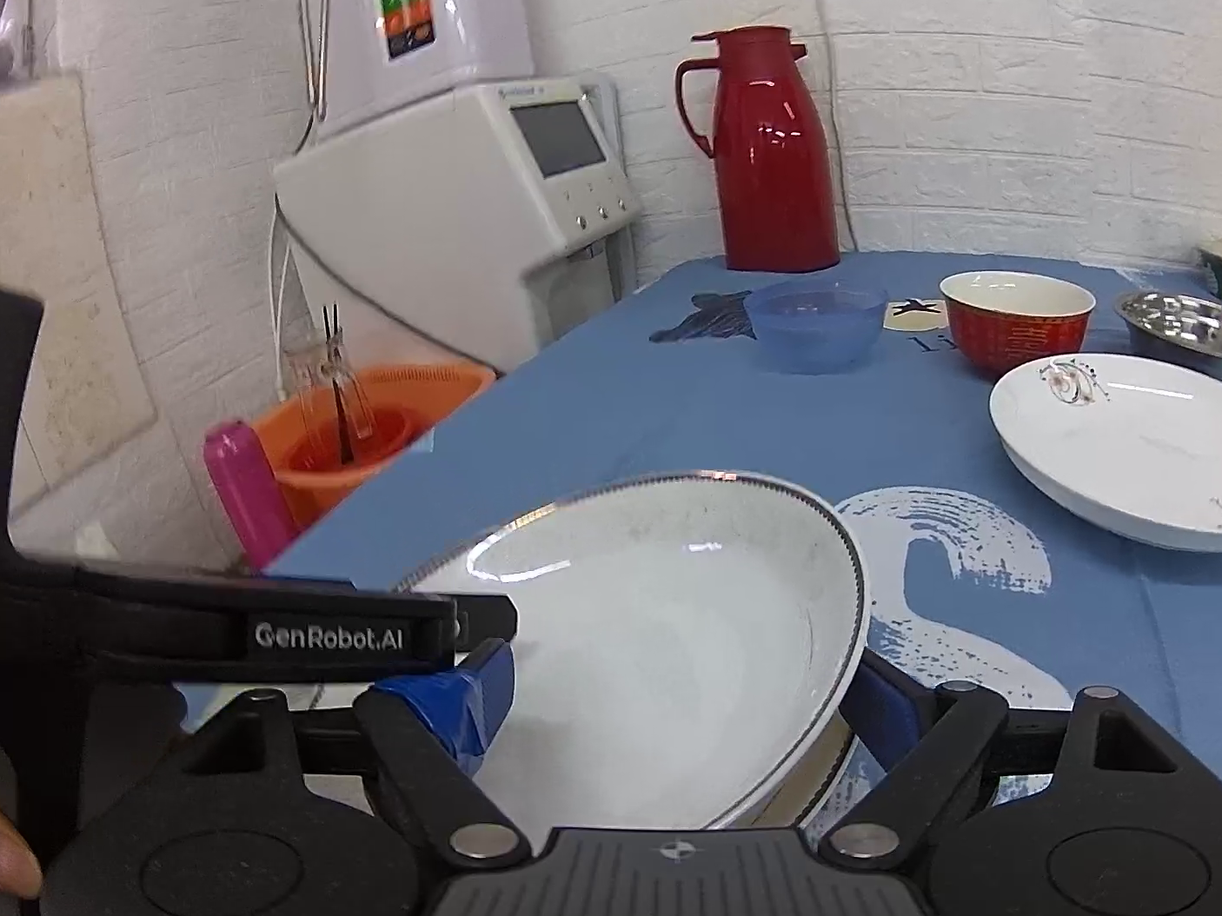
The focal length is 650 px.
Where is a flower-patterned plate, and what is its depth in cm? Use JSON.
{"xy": [1160, 454], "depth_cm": 27.4}
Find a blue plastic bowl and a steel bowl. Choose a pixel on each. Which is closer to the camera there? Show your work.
Blue plastic bowl: at (808, 325), depth ≈ 40.4 cm
Steel bowl: at (1199, 348), depth ≈ 29.2 cm
Comparison: 29.2 < 40.4
Closer to the camera: steel bowl
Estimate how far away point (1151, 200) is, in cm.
58.4
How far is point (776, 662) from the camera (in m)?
0.145
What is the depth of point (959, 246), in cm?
71.8
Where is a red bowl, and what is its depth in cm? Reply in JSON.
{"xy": [1006, 321], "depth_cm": 33.9}
